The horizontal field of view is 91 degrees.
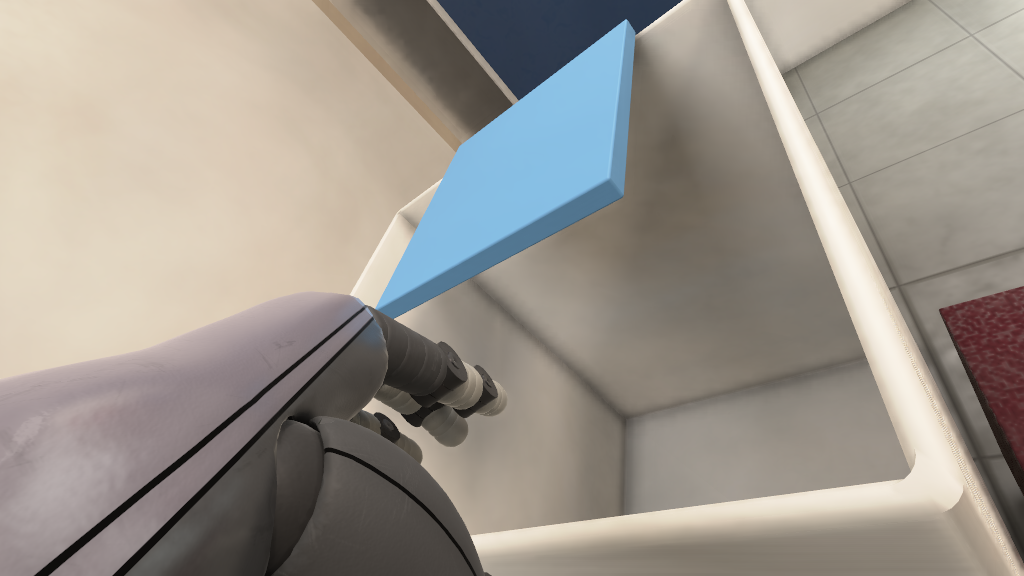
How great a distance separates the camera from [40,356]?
0.615m

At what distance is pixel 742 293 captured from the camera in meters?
0.723

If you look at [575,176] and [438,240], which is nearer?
[575,176]

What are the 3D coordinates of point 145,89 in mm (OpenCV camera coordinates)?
(-607, -329, 831)

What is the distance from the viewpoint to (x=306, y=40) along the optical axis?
115.2cm

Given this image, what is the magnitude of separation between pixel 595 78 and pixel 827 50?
1295mm

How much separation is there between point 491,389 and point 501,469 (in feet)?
1.821

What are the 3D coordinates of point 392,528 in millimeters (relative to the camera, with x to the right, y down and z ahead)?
(-17, 34, 72)

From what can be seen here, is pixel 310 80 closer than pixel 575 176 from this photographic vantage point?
No

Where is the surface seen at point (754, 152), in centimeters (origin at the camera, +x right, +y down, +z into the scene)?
(27.7, -15.5, 57.4)

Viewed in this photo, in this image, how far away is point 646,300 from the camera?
2.517ft

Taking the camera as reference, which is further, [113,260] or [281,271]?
[281,271]

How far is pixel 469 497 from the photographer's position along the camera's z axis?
0.635 meters

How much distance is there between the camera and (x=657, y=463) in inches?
35.31

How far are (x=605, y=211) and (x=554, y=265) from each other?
0.124m

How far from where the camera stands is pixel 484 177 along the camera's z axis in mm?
484

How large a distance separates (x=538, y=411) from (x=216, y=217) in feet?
2.055

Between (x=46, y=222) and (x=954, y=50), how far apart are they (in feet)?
5.437

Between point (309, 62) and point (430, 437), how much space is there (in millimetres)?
933

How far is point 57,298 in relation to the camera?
2.123 ft

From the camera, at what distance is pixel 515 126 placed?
0.526 meters

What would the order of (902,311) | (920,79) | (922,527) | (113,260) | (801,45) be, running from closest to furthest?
(922,527) → (113,260) → (902,311) → (920,79) → (801,45)

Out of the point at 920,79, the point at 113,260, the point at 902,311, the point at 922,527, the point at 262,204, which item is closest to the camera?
the point at 922,527
